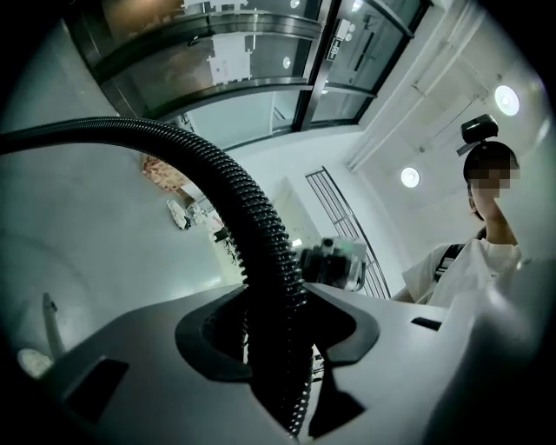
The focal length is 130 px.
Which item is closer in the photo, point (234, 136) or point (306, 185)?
point (234, 136)

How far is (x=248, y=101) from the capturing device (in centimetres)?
144.5

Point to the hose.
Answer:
(234,190)

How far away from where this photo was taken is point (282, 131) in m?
2.255

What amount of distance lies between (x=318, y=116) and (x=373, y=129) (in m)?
1.664

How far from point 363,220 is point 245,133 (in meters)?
3.708

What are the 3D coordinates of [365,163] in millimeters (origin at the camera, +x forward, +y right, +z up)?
(3670, 2897, 1835)

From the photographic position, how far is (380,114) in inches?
83.19

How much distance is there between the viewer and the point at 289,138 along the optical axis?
222.7cm

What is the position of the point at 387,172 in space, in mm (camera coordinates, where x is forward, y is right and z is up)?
(3143, 3327, 1414)

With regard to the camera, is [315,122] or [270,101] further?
[315,122]

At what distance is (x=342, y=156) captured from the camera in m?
3.561

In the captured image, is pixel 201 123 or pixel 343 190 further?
pixel 343 190

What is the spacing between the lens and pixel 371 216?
3.505 metres

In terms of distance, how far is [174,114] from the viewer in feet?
3.332

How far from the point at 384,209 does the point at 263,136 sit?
4255 mm

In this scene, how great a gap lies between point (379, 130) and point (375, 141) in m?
0.300

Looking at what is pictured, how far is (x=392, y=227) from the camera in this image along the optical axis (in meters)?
3.520
